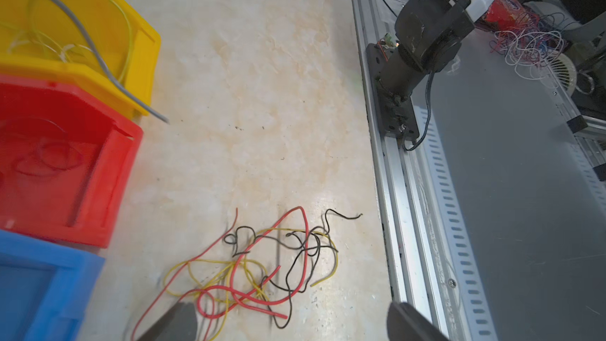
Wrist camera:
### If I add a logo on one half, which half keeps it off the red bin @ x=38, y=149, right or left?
right

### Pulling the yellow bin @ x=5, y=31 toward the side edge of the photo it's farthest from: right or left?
right

